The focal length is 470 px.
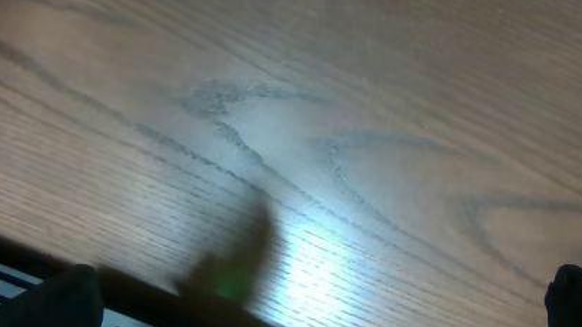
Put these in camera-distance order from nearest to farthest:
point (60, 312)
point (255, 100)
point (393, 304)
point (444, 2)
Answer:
point (60, 312), point (444, 2), point (255, 100), point (393, 304)

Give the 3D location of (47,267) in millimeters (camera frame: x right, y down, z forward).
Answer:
(-191, 82, 384)

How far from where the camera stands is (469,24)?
299 millimetres

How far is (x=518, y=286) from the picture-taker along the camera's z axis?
349 mm

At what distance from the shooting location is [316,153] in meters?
0.336

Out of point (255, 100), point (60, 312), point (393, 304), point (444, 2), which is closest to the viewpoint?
point (60, 312)

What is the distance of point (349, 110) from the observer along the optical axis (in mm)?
325

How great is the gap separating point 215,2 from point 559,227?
29.6 centimetres

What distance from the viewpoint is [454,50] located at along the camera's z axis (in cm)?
30.5

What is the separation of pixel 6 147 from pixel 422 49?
1.036 feet

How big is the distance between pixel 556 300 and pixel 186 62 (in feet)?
0.941

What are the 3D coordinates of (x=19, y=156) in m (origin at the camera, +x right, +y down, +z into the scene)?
(-0.205, -0.006, 0.362)

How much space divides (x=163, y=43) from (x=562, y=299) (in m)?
0.298

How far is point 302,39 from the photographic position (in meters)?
0.314

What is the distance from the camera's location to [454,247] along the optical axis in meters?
0.346

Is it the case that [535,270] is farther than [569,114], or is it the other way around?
[535,270]

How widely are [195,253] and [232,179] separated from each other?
0.069 m

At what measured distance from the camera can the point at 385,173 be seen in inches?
13.19

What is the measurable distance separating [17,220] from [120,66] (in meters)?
0.153

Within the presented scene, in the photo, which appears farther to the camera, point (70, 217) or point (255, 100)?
point (70, 217)

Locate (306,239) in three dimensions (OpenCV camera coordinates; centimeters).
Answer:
(1.3, 5.7, 35.6)

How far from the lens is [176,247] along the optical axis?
1.214ft

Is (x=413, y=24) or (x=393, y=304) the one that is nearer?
(x=413, y=24)
